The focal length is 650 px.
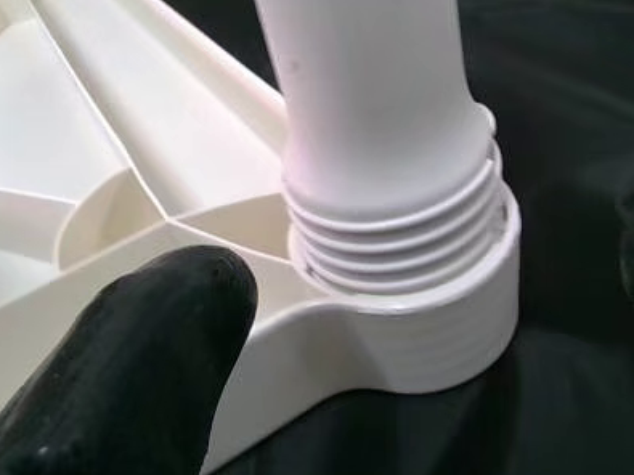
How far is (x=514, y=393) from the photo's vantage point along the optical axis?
0.160 metres

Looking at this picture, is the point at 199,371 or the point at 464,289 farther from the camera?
the point at 464,289

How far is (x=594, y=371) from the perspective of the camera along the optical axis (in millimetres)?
161

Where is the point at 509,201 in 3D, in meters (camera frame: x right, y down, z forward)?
(0.048, -0.009, 0.159)

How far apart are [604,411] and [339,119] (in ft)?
0.309

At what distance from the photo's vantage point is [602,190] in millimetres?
220

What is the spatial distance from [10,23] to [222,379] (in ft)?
1.456

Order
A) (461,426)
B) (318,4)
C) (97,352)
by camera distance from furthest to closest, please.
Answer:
1. (461,426)
2. (318,4)
3. (97,352)

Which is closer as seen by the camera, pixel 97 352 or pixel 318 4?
pixel 97 352

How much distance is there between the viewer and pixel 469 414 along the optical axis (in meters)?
0.158

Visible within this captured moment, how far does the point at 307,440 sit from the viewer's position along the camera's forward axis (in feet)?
0.536

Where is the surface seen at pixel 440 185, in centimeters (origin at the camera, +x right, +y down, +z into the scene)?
(2.6, -1.1, 13.7)

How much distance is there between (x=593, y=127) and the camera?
0.822 ft

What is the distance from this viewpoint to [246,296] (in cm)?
9.6

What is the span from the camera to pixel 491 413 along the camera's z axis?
0.516 feet

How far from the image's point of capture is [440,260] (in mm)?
144

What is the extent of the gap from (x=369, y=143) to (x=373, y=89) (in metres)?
0.013

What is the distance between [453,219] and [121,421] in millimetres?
92

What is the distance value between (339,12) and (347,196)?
4.1 centimetres

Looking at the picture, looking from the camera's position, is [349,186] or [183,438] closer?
[183,438]

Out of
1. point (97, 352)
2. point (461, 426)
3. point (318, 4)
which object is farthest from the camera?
point (461, 426)

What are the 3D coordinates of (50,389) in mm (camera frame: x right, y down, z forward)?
(-25, 14, 67)
